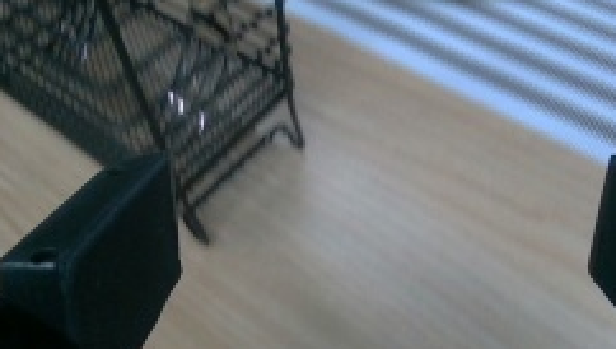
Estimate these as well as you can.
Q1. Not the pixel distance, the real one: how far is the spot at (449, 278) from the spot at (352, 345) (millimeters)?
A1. 47 millimeters

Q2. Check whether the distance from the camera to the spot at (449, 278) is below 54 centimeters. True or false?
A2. True

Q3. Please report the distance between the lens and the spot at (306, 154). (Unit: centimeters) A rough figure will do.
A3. 26 centimeters

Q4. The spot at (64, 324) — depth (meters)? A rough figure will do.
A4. 0.06 meters

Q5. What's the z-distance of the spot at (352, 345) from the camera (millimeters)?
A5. 208 millimeters

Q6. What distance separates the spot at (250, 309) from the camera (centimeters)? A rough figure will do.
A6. 22 centimeters

